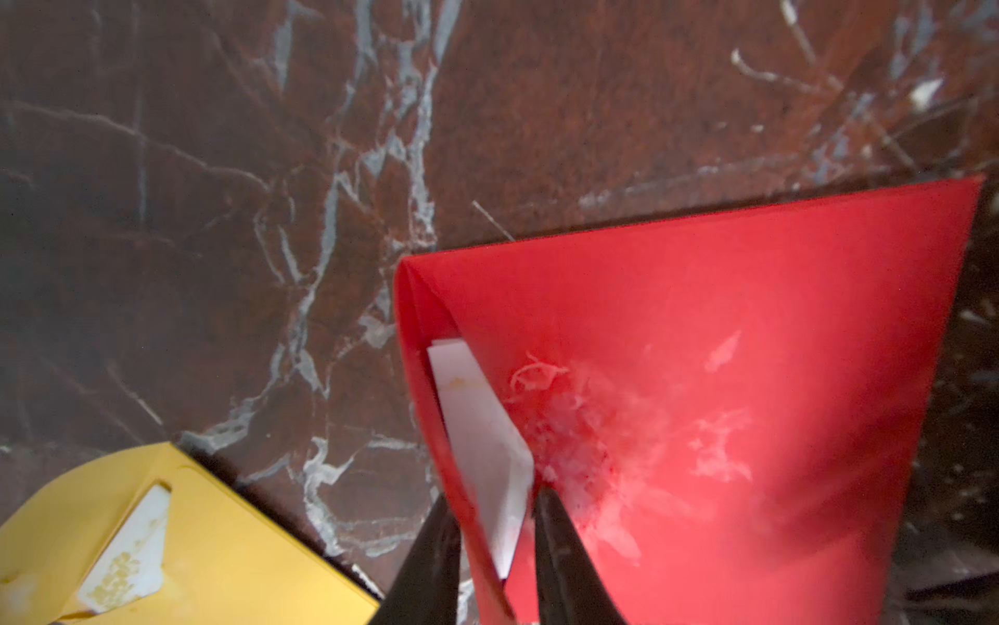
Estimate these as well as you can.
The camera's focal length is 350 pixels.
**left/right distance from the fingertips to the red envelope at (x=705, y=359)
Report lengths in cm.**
My estimate is 4.7 centimeters to the right.

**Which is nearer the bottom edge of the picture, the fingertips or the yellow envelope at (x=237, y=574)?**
The yellow envelope at (x=237, y=574) is nearer the bottom of the picture than the fingertips.

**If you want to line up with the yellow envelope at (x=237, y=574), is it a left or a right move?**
Pretty sure it's left.

